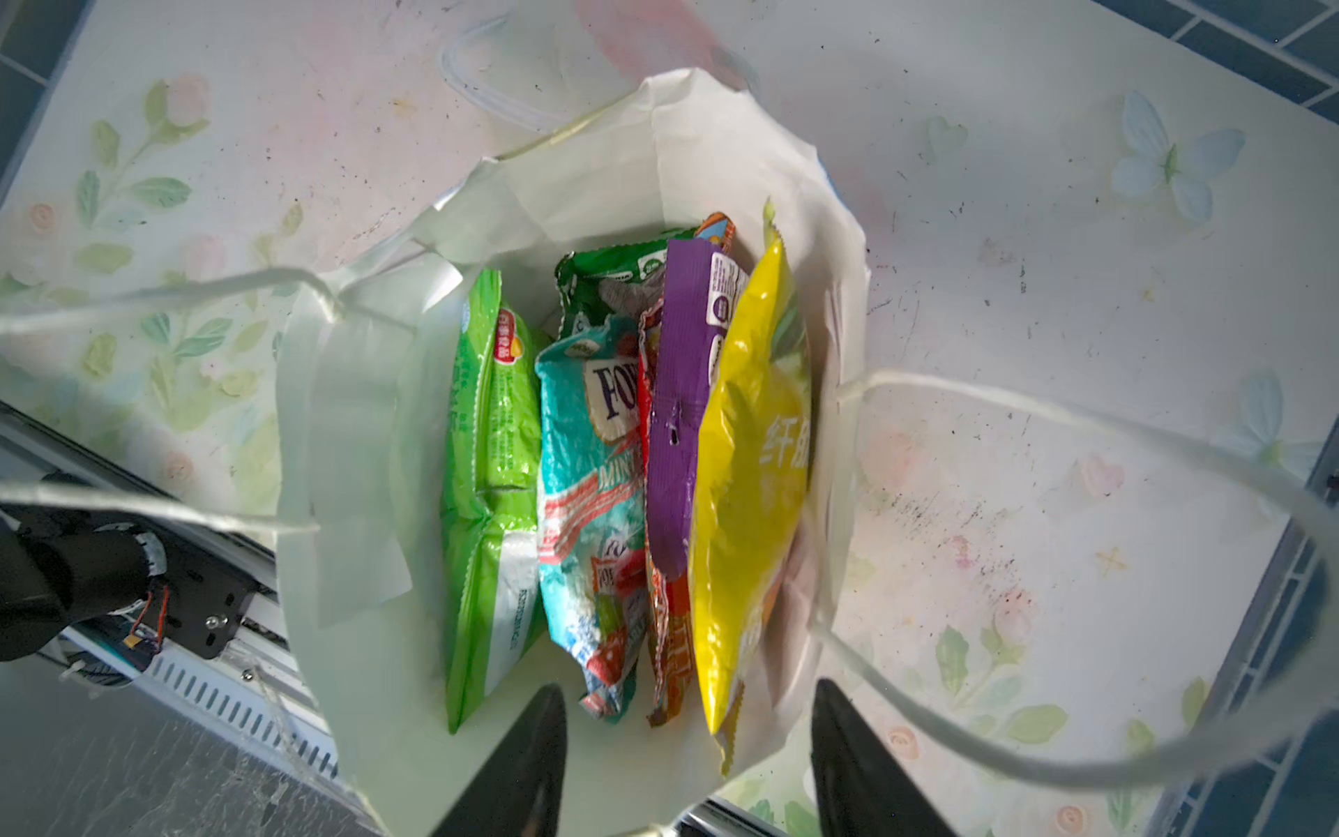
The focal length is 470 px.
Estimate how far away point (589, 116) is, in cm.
14.5
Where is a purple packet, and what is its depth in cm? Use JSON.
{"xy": [704, 280], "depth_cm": 20.5}
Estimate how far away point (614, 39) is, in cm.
41.3
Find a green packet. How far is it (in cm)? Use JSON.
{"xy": [490, 513], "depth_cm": 19.9}
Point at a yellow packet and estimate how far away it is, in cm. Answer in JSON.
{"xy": [755, 423], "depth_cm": 13.7}
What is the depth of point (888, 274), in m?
0.400
